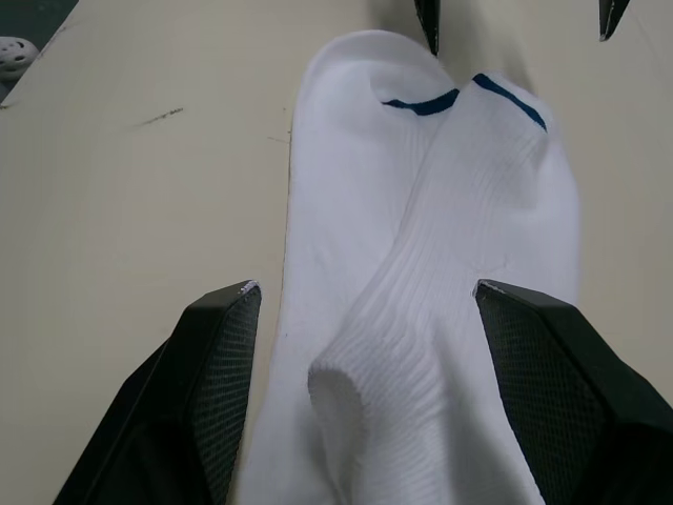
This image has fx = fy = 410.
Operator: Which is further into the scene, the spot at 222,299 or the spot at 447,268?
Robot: the spot at 447,268
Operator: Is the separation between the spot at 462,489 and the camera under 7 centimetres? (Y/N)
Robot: N
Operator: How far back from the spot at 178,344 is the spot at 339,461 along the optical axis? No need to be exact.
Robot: about 3 centimetres
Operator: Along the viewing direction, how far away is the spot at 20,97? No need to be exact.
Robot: about 12 centimetres
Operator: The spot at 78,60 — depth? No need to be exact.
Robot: about 13 centimetres
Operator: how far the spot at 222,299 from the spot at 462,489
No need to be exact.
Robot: about 7 centimetres
